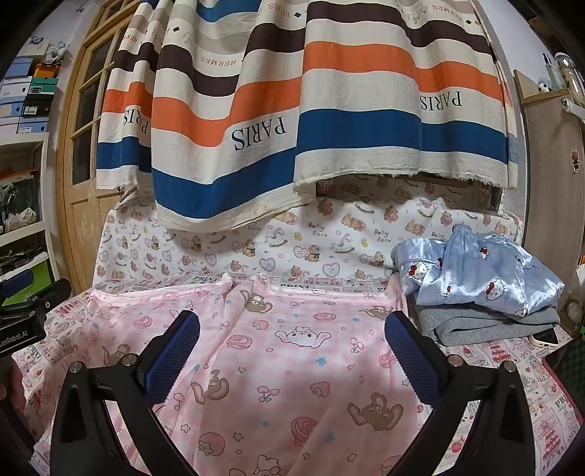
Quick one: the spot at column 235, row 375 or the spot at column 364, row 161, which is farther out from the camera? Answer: The spot at column 364, row 161
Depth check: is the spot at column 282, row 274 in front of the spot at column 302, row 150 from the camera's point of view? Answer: No
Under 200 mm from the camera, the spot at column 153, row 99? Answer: No
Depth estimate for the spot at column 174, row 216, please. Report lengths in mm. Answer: 367 mm
